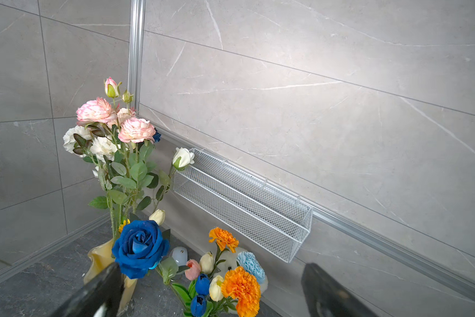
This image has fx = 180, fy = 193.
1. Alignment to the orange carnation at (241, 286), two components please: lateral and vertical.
right: 4.4 centimeters and down: 24.4 centimeters
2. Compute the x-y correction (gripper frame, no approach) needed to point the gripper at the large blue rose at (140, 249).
left: 9.9 centimeters and down: 11.0 centimeters
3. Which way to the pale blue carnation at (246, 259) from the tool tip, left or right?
right
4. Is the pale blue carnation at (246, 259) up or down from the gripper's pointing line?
down
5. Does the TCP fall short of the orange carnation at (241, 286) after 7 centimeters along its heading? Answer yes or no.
yes
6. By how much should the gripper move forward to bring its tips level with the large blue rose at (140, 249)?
approximately 10.5 centimeters
